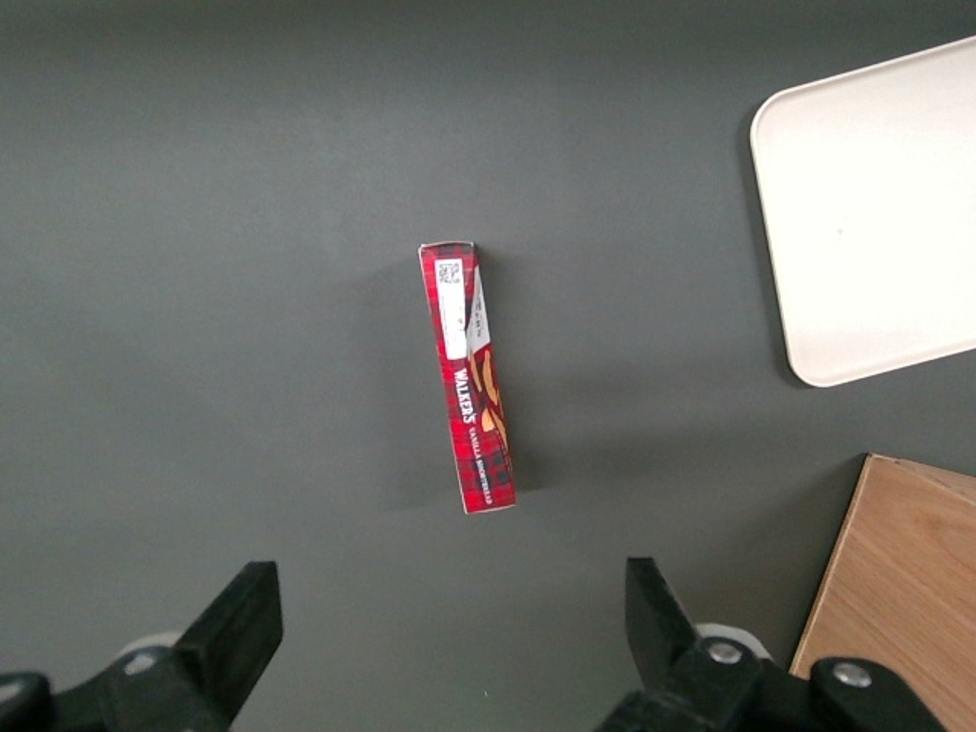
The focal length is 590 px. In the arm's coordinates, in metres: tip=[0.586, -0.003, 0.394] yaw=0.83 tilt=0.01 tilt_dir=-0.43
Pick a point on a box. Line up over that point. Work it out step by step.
Box: pixel (467, 375)
Where the gripper would land: (472, 377)
Error right in the image ≈ -0.003 m
Error up in the image ≈ 0.002 m
Image right, in the arm's axes = (cos(yaw), sin(yaw)) = (cos(0.83), sin(0.83)) = (0.675, 0.738)
Image up, in the arm's axes = (-sin(yaw), cos(yaw)) = (-0.738, 0.675)
Move = error right × image right + error up × image up = -0.003 × (0.675, 0.738) + 0.002 × (-0.738, 0.675) = (-0.004, -0.001) m
Target = tip + move = (0.586, -0.003) + (-0.004, -0.001) = (0.582, -0.004) m
Distance to move = √((-0.004)² + (-0.001)²) = 0.004 m
Lined up already (within 0.02 m)? 0.004 < 0.02, so yes
